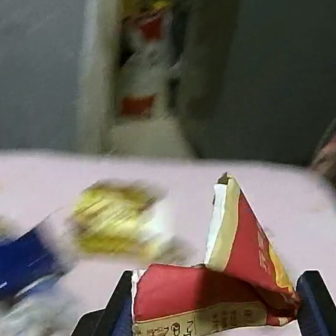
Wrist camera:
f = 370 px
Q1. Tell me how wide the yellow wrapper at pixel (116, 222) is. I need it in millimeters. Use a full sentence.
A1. Measured across, the yellow wrapper at pixel (116, 222) comes to 70 mm.

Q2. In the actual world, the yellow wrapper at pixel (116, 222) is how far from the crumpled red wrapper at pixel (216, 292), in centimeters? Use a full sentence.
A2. Taking depth into account, the yellow wrapper at pixel (116, 222) and the crumpled red wrapper at pixel (216, 292) are 15 cm apart.

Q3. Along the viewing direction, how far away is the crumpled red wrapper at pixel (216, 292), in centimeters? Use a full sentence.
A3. In this image, the depth of the crumpled red wrapper at pixel (216, 292) is roughly 11 cm.

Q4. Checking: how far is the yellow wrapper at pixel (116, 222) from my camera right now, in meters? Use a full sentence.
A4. Looking through the camera, the yellow wrapper at pixel (116, 222) is about 0.24 m away.

